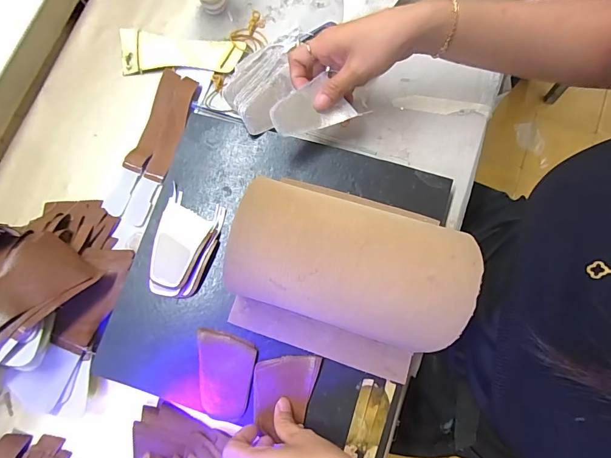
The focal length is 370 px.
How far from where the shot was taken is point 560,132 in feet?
3.973

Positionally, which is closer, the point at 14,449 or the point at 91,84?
the point at 14,449

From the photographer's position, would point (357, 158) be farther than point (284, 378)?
Yes

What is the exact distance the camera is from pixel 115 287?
16.03 inches

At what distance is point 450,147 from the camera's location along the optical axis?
1.433ft

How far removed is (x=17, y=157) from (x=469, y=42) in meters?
0.514

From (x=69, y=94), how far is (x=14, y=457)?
0.405 meters

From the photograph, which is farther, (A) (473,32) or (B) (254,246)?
(A) (473,32)

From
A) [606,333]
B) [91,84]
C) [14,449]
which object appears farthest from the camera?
[91,84]

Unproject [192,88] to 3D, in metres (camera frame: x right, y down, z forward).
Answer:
(-0.136, -0.168, 0.446)

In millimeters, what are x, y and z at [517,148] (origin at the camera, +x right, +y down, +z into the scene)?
(696, -264, 1221)

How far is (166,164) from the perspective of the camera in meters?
0.433

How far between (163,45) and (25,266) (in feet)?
0.985

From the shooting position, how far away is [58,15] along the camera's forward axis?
0.453 meters

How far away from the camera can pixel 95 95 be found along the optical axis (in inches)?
18.03

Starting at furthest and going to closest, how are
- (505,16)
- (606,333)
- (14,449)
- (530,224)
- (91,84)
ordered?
(91,84)
(14,449)
(505,16)
(530,224)
(606,333)

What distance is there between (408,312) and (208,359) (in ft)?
0.707

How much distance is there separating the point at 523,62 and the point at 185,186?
0.364 metres

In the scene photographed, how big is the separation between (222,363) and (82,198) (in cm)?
25.1

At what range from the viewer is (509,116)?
1212 mm

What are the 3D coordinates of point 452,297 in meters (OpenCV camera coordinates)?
(0.104, 0.048, 0.262)

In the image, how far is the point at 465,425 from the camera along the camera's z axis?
396 mm

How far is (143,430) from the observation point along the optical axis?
1.201ft
